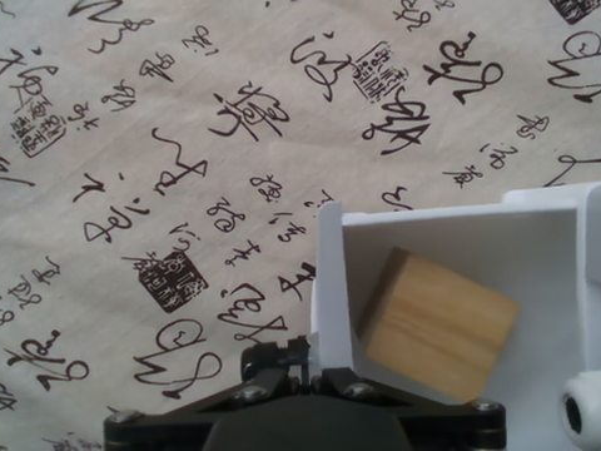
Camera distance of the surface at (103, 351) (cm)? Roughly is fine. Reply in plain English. In camera coordinates, the surface at (103, 351) has a depth of 34 centimeters.
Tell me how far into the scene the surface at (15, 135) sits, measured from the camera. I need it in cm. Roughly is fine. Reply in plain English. The z-distance from the camera to the surface at (15, 135) is 34 centimeters.
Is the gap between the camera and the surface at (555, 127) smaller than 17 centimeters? no
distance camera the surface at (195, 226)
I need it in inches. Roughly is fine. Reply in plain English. The surface at (195, 226) lies at roughly 13 inches from the camera.
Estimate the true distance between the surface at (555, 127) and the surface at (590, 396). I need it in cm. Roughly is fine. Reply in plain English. Measured in 3D, the distance from the surface at (555, 127) to the surface at (590, 396) is 21 centimeters.
